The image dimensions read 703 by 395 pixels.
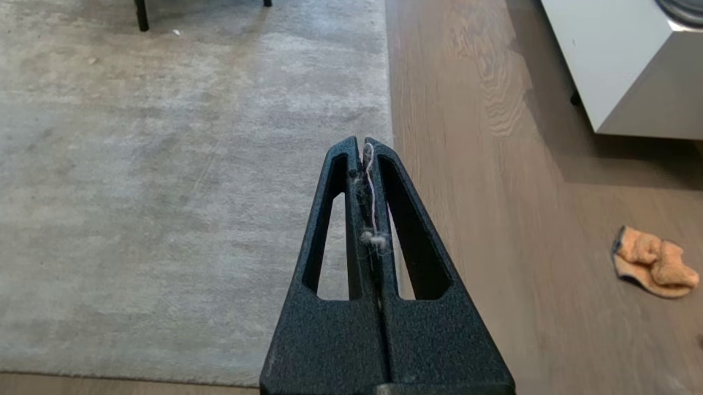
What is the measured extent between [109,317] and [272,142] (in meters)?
0.545

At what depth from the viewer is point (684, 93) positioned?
1057 mm

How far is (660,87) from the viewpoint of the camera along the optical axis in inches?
41.10

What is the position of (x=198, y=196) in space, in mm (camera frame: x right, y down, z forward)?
(-357, -3, 1070)

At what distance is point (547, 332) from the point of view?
984 millimetres

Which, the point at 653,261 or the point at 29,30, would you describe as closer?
the point at 653,261

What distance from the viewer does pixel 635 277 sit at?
106.5 cm

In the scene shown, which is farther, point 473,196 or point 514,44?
point 514,44

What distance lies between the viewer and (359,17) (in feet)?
4.970

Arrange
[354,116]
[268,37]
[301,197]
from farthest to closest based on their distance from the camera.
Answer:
[268,37]
[354,116]
[301,197]

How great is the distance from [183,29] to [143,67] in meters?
0.199

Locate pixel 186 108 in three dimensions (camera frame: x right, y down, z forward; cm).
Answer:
(-43.9, -23.6, 121.4)

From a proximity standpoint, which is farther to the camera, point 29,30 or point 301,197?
point 29,30

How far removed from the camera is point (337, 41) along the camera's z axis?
1.432 meters

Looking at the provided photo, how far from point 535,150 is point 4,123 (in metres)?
1.370

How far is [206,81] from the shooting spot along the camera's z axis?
1.281 metres

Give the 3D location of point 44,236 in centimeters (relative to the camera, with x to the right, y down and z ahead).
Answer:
(-66.2, 8.4, 97.0)

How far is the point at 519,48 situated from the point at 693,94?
0.555 metres

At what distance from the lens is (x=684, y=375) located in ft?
3.160

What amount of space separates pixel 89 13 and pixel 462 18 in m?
1.201

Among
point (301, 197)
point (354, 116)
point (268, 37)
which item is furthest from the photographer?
point (268, 37)

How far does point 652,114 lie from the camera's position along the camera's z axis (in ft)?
3.645

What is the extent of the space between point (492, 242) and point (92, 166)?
0.951 m
